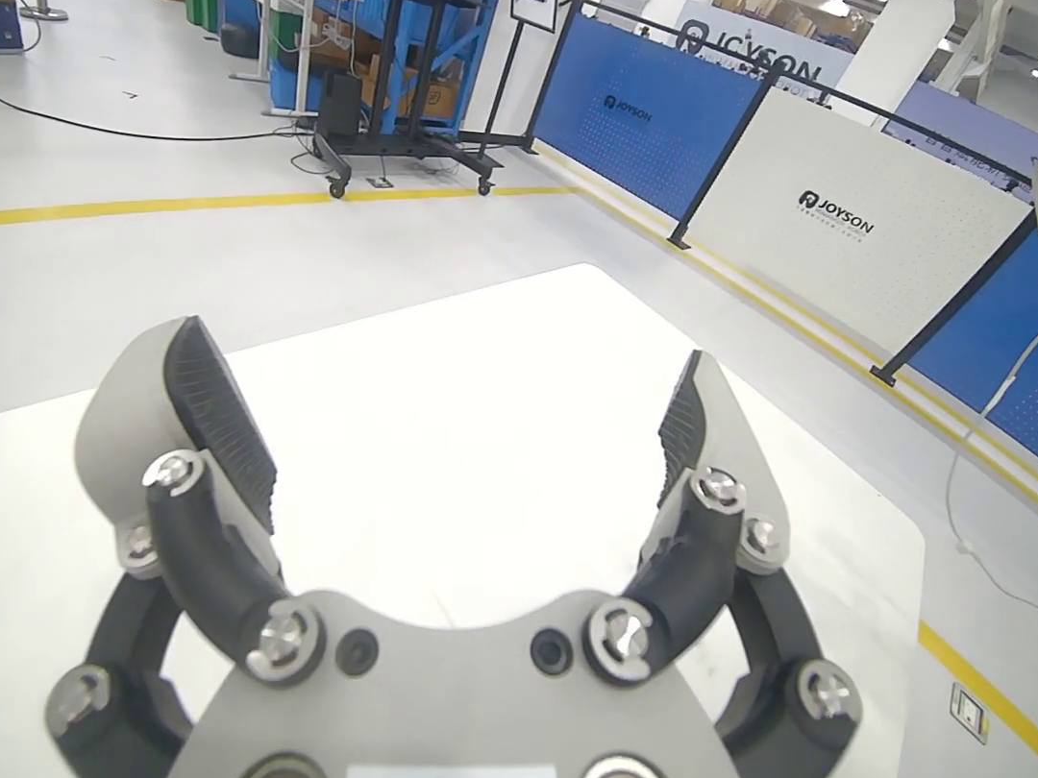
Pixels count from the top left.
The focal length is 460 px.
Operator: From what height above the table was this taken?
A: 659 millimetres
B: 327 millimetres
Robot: B: 327 millimetres
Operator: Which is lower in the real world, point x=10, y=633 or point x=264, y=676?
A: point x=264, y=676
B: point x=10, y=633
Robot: B: point x=10, y=633
